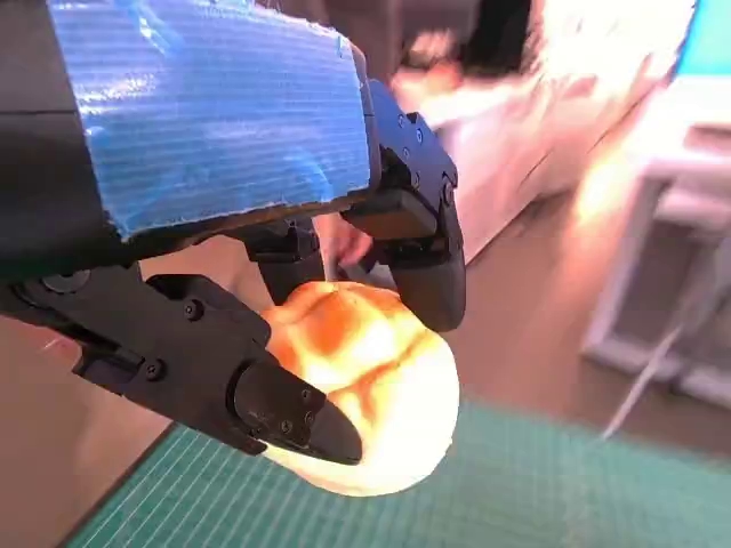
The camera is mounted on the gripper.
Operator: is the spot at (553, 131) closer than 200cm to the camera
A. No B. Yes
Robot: A
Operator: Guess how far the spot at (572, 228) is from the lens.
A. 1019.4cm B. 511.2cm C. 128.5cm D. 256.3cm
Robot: D
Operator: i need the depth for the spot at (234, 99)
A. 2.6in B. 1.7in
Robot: A
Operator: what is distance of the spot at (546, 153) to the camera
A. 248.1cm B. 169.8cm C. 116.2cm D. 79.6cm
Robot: A
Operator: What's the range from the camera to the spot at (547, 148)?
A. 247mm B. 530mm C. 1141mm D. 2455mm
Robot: D
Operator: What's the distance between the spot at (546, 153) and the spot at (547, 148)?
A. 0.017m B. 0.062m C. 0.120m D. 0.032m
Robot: D
